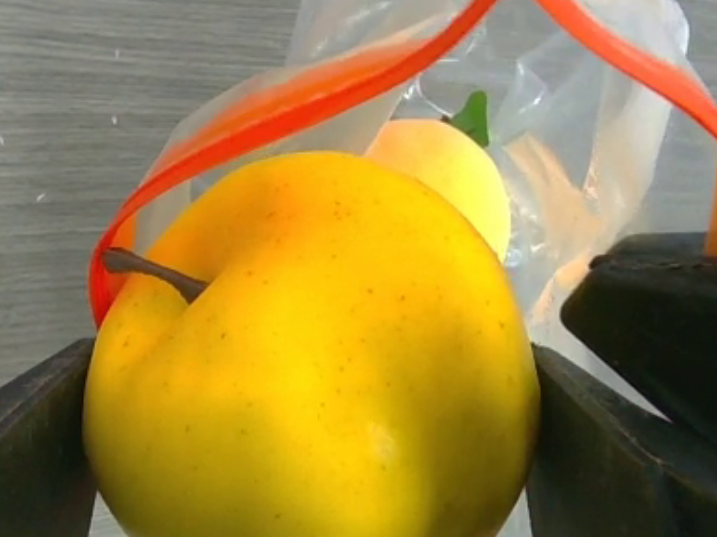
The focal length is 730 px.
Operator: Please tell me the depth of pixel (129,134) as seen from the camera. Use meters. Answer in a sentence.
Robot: The range from the camera to pixel (129,134) is 0.284 meters.
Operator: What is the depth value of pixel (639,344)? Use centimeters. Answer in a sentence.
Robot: In this image, the depth of pixel (639,344) is roughly 10.2 centimeters.
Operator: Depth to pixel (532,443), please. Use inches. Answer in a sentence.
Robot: The depth of pixel (532,443) is 4.6 inches.
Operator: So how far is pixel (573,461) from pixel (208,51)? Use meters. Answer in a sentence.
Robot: The distance from pixel (573,461) to pixel (208,51) is 0.250 meters.
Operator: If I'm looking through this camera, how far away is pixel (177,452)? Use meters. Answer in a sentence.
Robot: The distance between the lens and pixel (177,452) is 0.097 meters.
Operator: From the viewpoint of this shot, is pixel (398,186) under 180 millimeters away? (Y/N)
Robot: Y.
